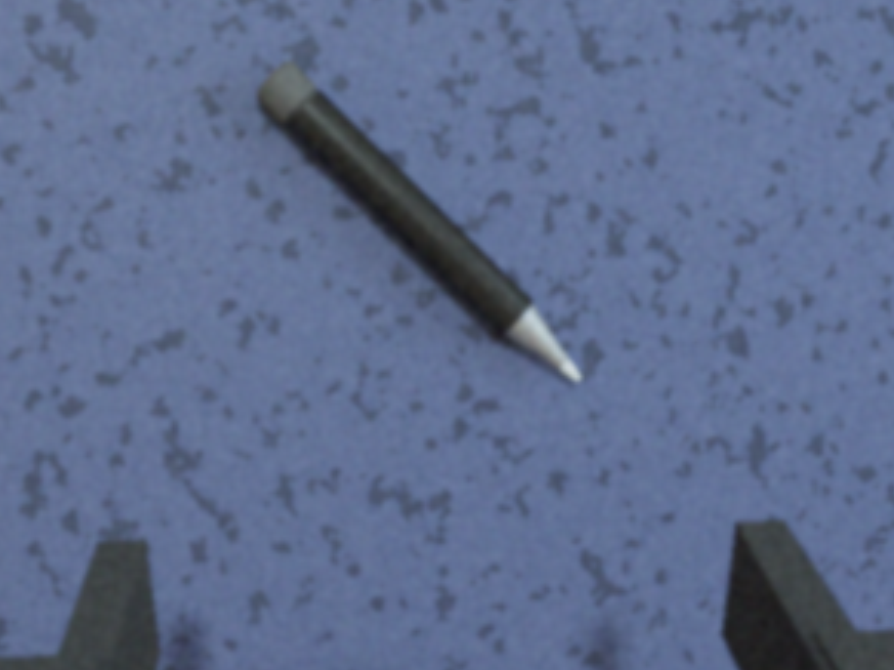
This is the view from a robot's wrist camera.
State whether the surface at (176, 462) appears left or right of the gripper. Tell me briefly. Left.
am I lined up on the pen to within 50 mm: Yes
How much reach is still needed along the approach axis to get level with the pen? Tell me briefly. It's 90 mm.
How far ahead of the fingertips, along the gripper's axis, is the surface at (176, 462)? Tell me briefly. The surface at (176, 462) is 72 mm ahead.
